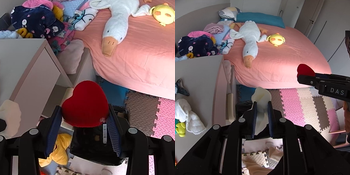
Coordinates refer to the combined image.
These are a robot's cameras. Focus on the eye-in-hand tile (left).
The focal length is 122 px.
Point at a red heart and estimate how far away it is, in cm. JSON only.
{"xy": [85, 103], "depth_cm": 10.7}
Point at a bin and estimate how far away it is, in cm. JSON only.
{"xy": [95, 144], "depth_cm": 77.8}
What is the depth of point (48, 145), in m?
0.069
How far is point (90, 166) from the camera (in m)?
0.738
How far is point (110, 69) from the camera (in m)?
0.806
